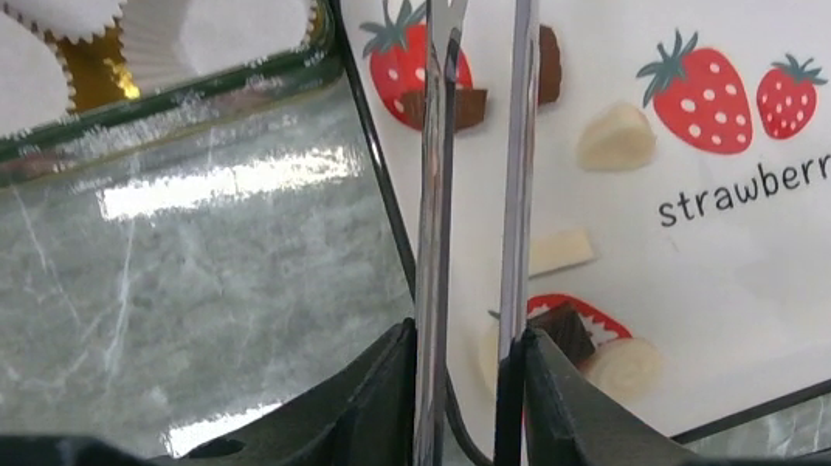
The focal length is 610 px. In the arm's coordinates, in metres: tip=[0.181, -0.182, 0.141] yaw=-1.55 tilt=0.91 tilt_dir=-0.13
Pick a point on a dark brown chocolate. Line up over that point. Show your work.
Dark brown chocolate: pixel (549, 76)
Going straight down, the gripper lands at: (428, 308)
Error right in the picture: about 0.052 m
Error up in the picture: about 0.106 m
Picture right, in the arm's axes = (cos(yaw), sin(yaw)) = (cos(-1.55), sin(-1.55)) = (0.021, -1.000)
Picture up, in the arm's axes = (-sin(yaw), cos(yaw)) = (1.000, 0.021)
Move = error right * picture right + error up * picture up = 0.052 * (0.021, -1.000) + 0.106 * (1.000, 0.021) = (0.107, -0.050) m
New position = tip + move = (0.181, -0.182) + (0.107, -0.050) = (0.288, -0.232) m
Distance to move = sqrt(0.107^2 + (-0.050)^2) = 0.118 m
Lined up already (within 0.02 m)? 0.118 >= 0.02, so no
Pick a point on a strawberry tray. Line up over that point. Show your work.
Strawberry tray: pixel (763, 231)
Going straight down, the gripper lands at: (428, 308)
Error right in the picture: about 0.164 m
Error up in the picture: about 0.039 m
Picture right, in the arm's axes = (cos(yaw), sin(yaw)) = (cos(-1.55), sin(-1.55)) = (0.021, -1.000)
Picture up, in the arm's axes = (-sin(yaw), cos(yaw)) = (1.000, 0.021)
Move = error right * picture right + error up * picture up = 0.164 * (0.021, -1.000) + 0.039 * (1.000, 0.021) = (0.042, -0.163) m
New position = tip + move = (0.181, -0.182) + (0.042, -0.163) = (0.223, -0.345) m
Distance to move = sqrt(0.042^2 + (-0.163)^2) = 0.168 m
Lined up already (within 0.02 m)? 0.168 >= 0.02, so no
